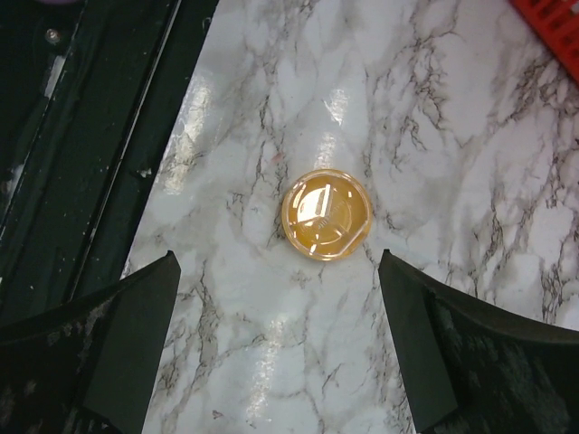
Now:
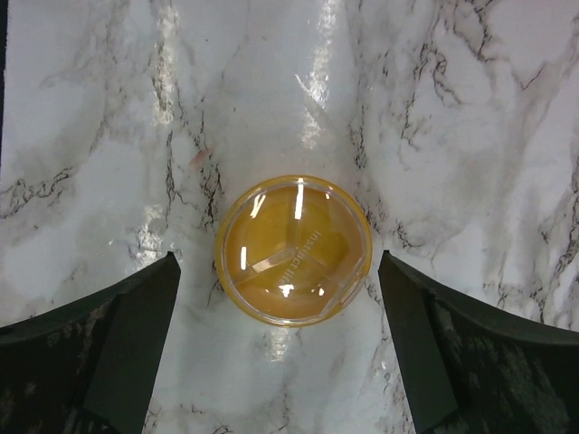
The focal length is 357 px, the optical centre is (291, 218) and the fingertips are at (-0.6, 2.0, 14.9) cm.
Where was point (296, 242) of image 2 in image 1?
[327, 211]
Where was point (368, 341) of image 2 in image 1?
[363, 288]
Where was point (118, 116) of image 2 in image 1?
[238, 128]
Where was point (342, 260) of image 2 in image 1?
[352, 225]
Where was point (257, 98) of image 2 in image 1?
[314, 130]
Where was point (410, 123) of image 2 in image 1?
[397, 156]
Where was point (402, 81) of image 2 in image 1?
[393, 133]
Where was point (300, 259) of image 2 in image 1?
[329, 222]
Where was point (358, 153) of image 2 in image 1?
[367, 168]
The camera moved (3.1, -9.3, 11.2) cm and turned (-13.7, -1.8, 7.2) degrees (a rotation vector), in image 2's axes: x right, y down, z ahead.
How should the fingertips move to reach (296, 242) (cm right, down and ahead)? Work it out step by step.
In image 1: (327, 211)
Lens distortion: small
With the camera's turn undone = (327, 211) rotated by (13.7, 1.8, -7.2) degrees = (333, 118)
Parallax in y = 118 − 242 = -124 px
Pixels from centre = 118 − 218 = -100 px
Depth = (focal length × move down − pixels from centre × move ahead) ÷ parallax = (357 × (-9.3) − (-100) × 11.2) ÷ (-124) = (-3320.1 − (-1120)) ÷ (-124) = -2200.1 ÷ (-124) = 17.7 cm
Right of the camera = (x − centre x) × depth ÷ focal length = (296 − 291) × 17.7 ÷ 357 = 0.2 cm
Down from the camera = (y − centre y) × depth ÷ focal length = (242 − 218) × 17.7 ÷ 357 = 1.2 cm
Offset = (right, down, depth) − fingertips = (0.2, 1.2, 17.7) − (-0.6, 2.0, 14.9) = (0.8, -0.8, 2.8) cm
Would closing now pinch that exact spot? no
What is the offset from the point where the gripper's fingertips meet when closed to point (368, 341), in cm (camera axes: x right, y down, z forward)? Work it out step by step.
In image 1: (363, 288)
Lens distortion: small
With the camera's turn undone = (363, 288) rotated by (13.7, 1.8, -7.2) degrees = (376, 192)
Parallax in y = 192 − 341 = -149 px
Pixels from centre = 192 − 218 = -26 px
Depth = (focal length × move down − pixels from centre × move ahead) ÷ parallax = (357 × (-9.3) − (-26) × 11.2) ÷ (-149) = (-3320.1 − (-291.2)) ÷ (-149) = -3028.9 ÷ (-149) = 20.3 cm
Right of the camera = (x − centre x) × depth ÷ focal length = (368 − 291) × 20.3 ÷ 357 = 4.4 cm
Down from the camera = (y − centre y) × depth ÷ focal length = (341 − 218) × 20.3 ÷ 357 = 7.0 cm
Offset = (right, down, depth) − fingertips = (4.4, 7.0, 20.3) − (-0.6, 2.0, 14.9) = (5.0, 5.0, 5.4) cm
Would closing now pinch that exact spot? no
